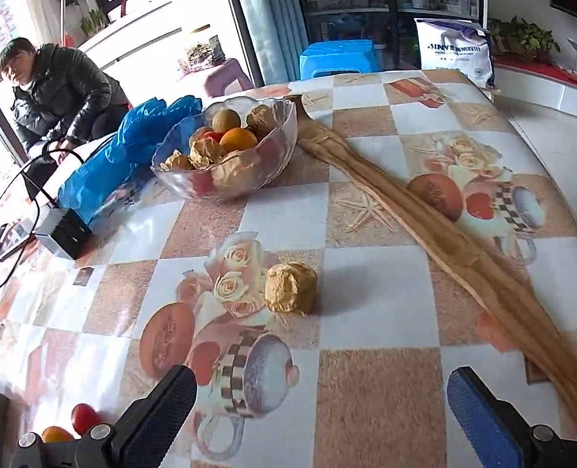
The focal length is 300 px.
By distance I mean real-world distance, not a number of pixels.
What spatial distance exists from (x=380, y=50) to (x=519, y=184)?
5.050ft

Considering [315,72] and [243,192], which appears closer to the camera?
[243,192]

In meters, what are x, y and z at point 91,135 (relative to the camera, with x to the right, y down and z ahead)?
(-0.836, -0.448, 1.047)

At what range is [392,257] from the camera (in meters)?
0.17

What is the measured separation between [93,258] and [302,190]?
204mm

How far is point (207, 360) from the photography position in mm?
155

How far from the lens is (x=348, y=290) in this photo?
16.4cm

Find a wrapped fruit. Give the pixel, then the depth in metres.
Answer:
(291,287), 0.147 metres

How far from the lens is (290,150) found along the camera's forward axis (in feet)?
0.74

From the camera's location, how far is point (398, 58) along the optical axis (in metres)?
1.35

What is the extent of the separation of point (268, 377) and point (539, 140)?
1.62 m

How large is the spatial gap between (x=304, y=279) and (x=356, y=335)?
3.9cm

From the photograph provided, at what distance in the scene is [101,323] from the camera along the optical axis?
0.19 metres

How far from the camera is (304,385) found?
134 mm

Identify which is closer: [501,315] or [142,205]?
[501,315]

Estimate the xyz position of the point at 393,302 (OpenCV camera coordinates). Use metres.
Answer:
(0.056, 0.036, 0.152)

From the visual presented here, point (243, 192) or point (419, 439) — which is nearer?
point (419, 439)

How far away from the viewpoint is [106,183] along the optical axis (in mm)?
295
